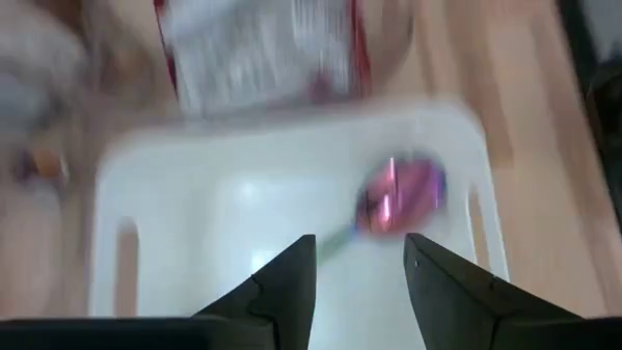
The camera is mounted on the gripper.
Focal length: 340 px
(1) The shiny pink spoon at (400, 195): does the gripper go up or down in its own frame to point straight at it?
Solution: down
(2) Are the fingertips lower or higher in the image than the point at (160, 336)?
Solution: higher
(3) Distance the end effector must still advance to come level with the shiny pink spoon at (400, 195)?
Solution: 4.1 inches
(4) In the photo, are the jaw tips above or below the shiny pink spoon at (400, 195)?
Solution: below
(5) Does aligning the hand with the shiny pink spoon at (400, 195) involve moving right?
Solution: yes
